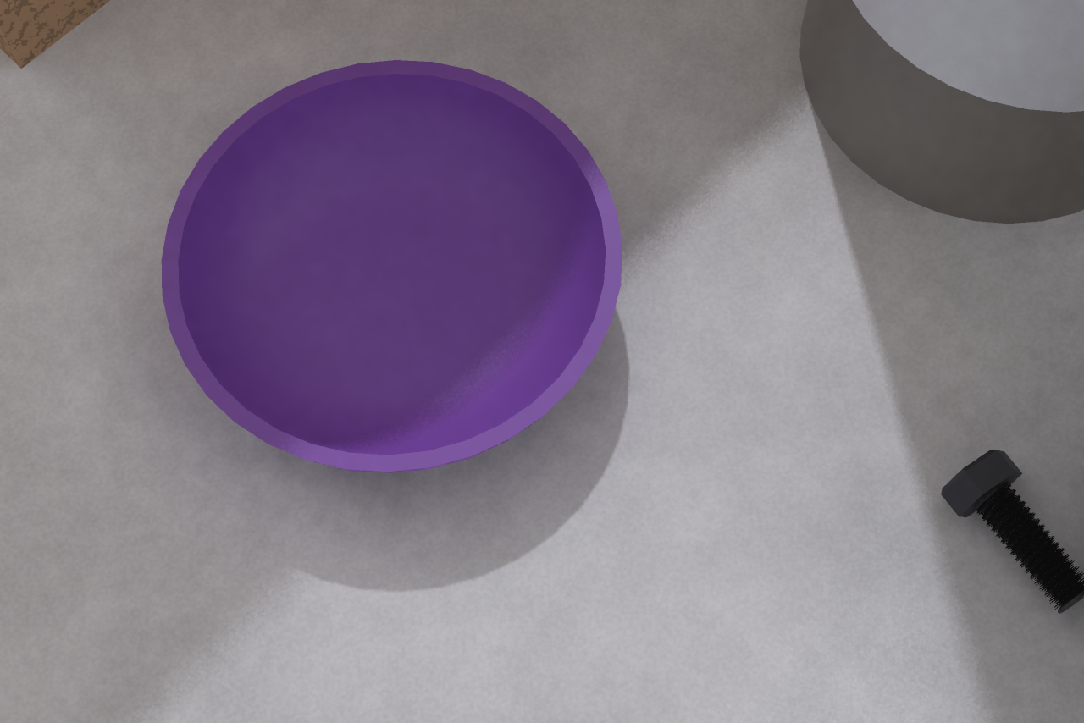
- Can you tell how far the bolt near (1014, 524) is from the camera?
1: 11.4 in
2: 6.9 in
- 1
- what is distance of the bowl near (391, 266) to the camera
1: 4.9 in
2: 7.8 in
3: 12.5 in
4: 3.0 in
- 3
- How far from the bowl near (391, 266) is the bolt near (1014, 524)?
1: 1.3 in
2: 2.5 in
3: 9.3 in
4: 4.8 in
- 4
